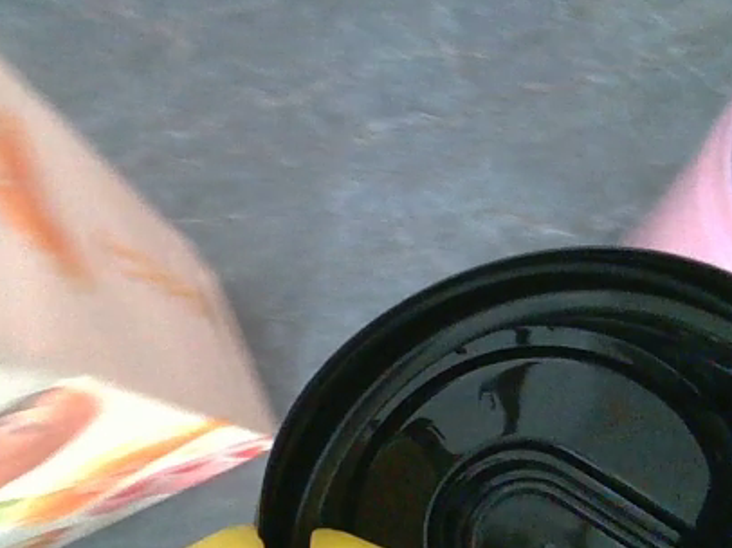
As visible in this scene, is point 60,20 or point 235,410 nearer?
point 235,410

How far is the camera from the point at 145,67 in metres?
0.44

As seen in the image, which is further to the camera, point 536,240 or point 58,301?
point 536,240

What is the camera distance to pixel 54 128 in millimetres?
222

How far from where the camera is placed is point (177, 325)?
0.837ft

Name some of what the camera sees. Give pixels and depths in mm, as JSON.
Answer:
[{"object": "black lid", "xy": [558, 505], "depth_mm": 109}]

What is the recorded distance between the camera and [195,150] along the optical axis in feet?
1.38

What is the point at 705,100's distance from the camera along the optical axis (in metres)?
0.40

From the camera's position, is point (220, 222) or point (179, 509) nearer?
point (179, 509)

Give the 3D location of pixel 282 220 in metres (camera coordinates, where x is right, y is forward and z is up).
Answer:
(-0.048, 0.402, 0.030)

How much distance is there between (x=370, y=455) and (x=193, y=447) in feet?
0.65

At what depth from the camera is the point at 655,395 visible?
0.368 ft

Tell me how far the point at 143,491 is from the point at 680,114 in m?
0.34

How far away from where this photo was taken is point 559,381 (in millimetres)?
110

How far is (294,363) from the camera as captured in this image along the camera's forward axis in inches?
14.91

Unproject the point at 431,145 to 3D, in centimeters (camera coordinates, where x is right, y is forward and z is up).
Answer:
(3.6, 40.5, 7.2)

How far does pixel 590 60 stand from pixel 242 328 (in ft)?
0.80

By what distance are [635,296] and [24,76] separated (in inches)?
17.86
